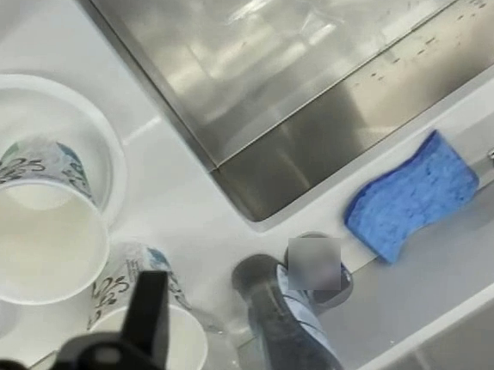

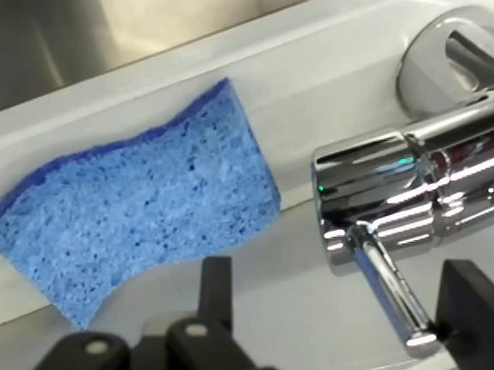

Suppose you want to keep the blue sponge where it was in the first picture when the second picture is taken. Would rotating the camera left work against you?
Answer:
no
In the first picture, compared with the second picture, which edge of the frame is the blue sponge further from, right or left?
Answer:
left
